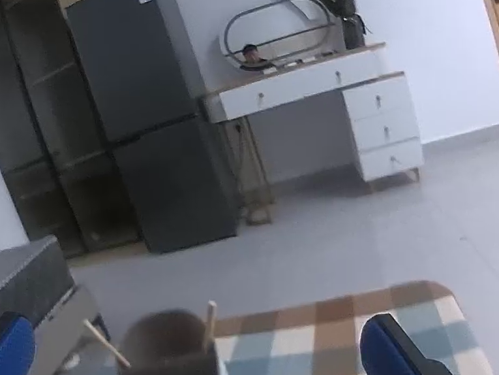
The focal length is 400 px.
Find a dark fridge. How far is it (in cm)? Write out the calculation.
Position in the image: (136, 55)
Endpoints: (104, 132), (200, 99)
Apparent span = sqrt((200 - 104)**2 + (132 - 99)**2) = 102 px
Real span ~ 51.9 cm
Distance = focal length * real span / apparent span = 400 * 51.9 / 102 = 203.5 cm
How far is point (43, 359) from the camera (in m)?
1.07
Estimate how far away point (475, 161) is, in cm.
184.3
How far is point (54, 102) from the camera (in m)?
2.12
